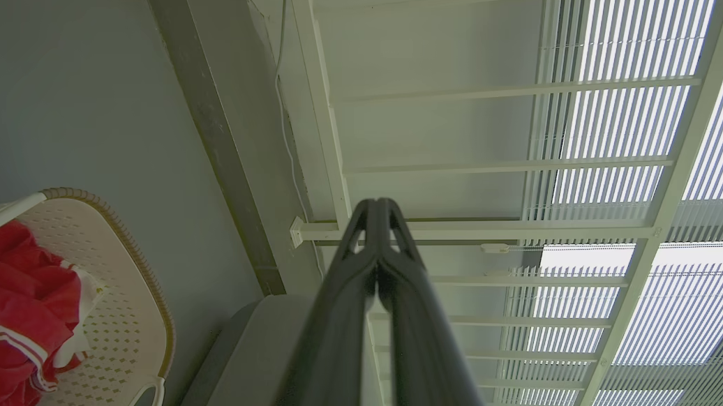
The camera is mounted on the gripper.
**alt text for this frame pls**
Tilted wrist-camera view of a room with a basket of clothes at lower left and window blinds on the right.

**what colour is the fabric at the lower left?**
It's mostly red with some white.

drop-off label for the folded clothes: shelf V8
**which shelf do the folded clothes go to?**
Shelf V8

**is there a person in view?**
No, nobody visible.

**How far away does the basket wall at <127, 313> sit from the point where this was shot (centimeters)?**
42.4

